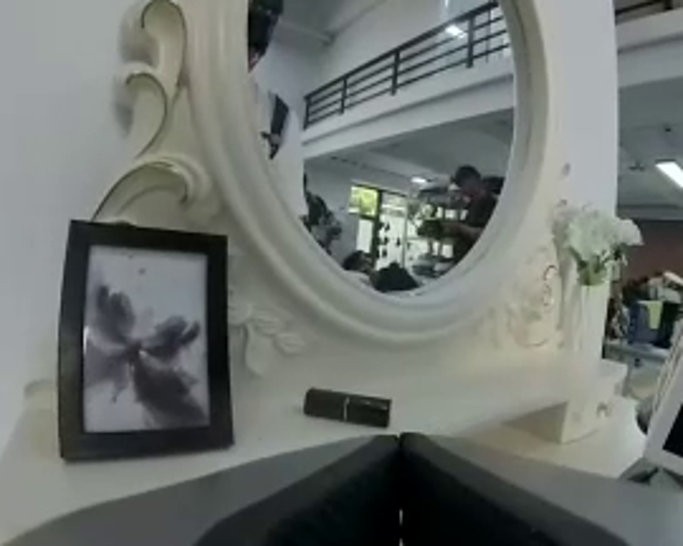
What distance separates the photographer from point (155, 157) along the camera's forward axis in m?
0.276

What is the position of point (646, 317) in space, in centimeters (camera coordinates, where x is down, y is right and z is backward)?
(36.6, 227.5, -234.3)

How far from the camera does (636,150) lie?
332.5 cm

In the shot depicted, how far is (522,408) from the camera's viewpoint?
369mm

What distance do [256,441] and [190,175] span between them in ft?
0.678

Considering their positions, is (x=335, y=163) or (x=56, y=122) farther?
(x=335, y=163)

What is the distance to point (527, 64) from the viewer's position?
53.1 centimetres

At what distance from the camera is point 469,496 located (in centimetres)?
7.5

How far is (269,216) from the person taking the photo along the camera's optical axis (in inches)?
12.58

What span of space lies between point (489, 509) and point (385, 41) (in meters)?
0.489

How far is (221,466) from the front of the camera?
0.782 ft

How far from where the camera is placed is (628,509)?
5.6 centimetres

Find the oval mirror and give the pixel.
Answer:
[378, 92]

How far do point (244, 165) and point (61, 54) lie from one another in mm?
192

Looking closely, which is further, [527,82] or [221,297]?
[527,82]

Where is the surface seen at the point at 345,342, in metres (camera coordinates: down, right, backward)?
(0.071, 0.003, -0.389)

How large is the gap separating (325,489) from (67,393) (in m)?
0.222

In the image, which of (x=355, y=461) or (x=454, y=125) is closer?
(x=355, y=461)
